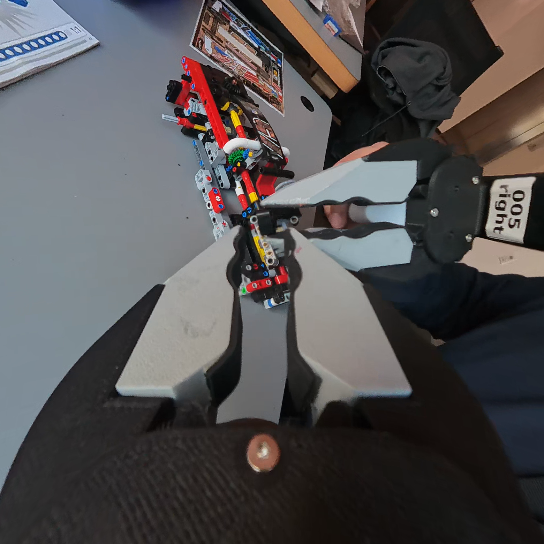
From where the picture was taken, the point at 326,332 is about 7.9 cm away.
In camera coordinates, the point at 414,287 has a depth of 34.9 cm.
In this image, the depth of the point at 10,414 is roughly 14.0 cm.
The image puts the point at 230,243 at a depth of 11.6 cm.
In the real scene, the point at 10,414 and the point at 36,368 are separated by 2.2 cm, point to point.
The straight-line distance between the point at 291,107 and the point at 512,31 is 604.9 cm.
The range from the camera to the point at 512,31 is 407.0 cm.
